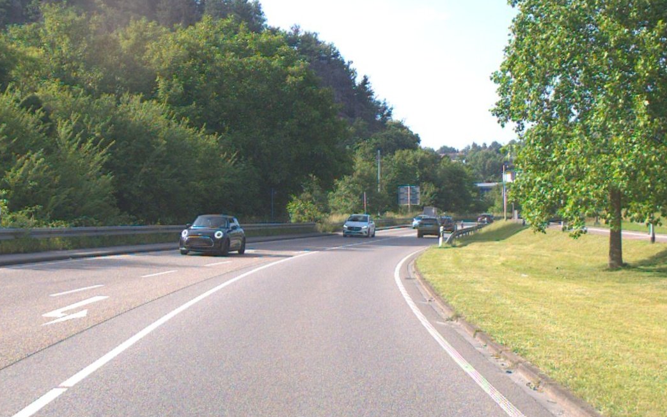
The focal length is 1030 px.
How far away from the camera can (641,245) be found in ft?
127

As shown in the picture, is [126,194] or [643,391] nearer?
[643,391]

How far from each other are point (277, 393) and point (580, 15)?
23973mm

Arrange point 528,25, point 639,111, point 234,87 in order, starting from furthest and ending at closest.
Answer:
1. point 234,87
2. point 528,25
3. point 639,111

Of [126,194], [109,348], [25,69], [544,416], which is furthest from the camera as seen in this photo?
[25,69]

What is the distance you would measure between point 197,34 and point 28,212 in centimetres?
3930

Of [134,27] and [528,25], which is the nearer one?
[528,25]

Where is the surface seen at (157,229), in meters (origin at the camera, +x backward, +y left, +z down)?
(-43.88, 7.53, 0.87)

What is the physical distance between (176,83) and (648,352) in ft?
157

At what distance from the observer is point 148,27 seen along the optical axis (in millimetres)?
67121

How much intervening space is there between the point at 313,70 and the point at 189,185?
21.9 m

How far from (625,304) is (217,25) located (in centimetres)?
5548

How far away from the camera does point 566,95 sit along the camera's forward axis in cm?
3088

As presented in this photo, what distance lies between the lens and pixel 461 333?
13.8m

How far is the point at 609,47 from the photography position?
29.5m

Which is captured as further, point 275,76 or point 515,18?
point 275,76

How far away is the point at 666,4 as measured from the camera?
29.2 meters

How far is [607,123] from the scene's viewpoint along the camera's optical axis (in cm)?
2948

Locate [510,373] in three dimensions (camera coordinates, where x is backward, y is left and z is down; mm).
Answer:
(-10135, -1719, 1540)

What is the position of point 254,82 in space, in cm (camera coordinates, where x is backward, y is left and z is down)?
(-6590, 503, -765)

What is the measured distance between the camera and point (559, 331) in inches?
517

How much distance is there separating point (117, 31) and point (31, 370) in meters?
58.6

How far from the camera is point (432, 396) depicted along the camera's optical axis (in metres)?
8.84
